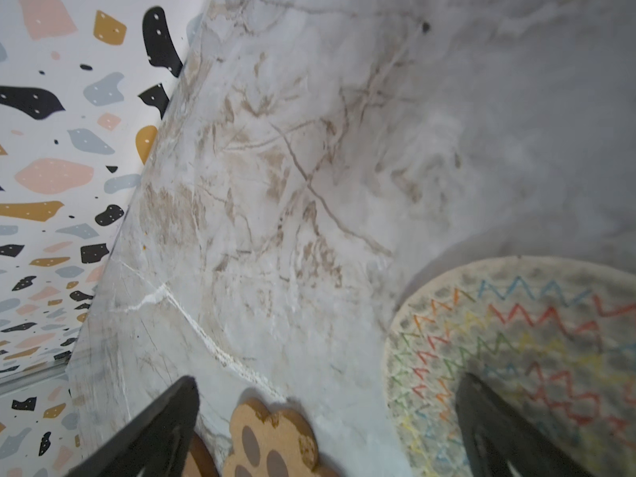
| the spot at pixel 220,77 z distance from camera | 18.6cm |
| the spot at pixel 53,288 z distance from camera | 47.0cm |
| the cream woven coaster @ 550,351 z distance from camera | 7.7cm |
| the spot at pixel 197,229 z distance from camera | 22.2cm |
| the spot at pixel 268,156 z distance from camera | 16.1cm |
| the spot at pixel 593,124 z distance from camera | 7.2cm |
